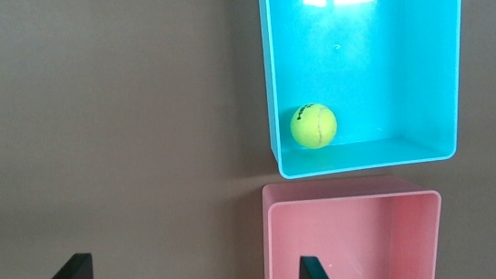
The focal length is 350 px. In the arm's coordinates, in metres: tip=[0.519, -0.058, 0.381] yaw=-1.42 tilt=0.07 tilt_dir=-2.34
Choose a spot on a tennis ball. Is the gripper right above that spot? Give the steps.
Tennis ball: pixel (313, 123)
Spot straight below the gripper: (202, 132)
Error right in the image: about 0.156 m
Error up in the image: about 0.019 m
Image right, in the arm's axes = (cos(yaw), sin(yaw)) = (cos(-1.42), sin(-1.42)) = (0.150, -0.989)
Image up, in the arm's axes = (-sin(yaw), cos(yaw)) = (0.989, 0.150)
Move = error right * image right + error up * image up = 0.156 * (0.150, -0.989) + 0.019 * (0.989, 0.150) = (0.042, -0.151) m
Goal = tip + move = (0.519, -0.058) + (0.042, -0.151) = (0.561, -0.209) m
Distance to move = sqrt(0.042^2 + (-0.151)^2) = 0.157 m
Lined up (within 0.02 m)? 0.157 >= 0.02, so no
